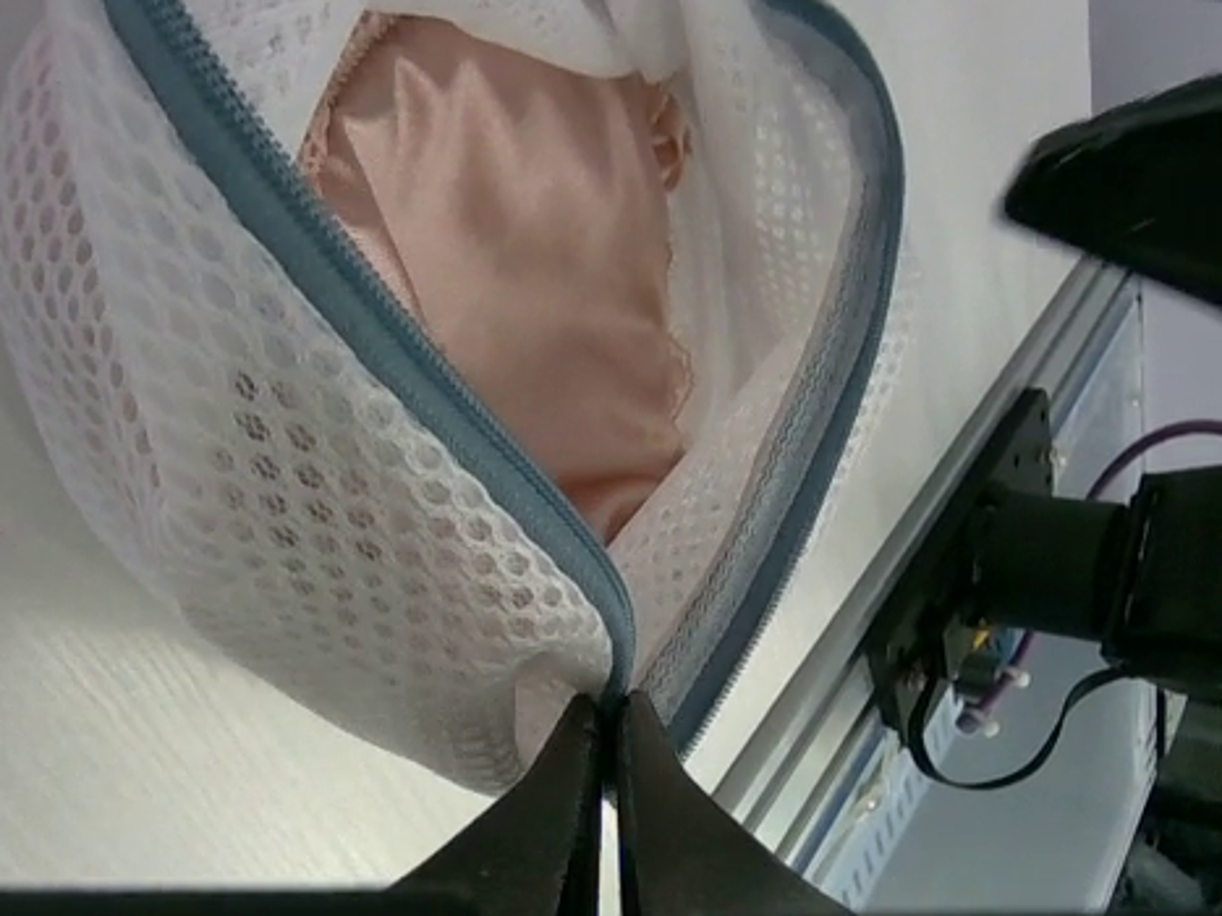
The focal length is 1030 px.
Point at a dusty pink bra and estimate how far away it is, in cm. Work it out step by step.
Location: (498, 179)
Opposite edges: (377, 16), (689, 378)
Apparent size = √((689 − 377)² + (378 − 16)²) = 478 px
Real size ≈ 10.2 cm
Depth = focal length × real size / apparent size = 1030 × 10.2 / 478 = 22.0 cm
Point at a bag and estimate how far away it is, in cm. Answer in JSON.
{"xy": [260, 427], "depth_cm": 10.5}
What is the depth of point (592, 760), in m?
0.117
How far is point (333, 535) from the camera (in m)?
0.111
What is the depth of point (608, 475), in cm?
24.1
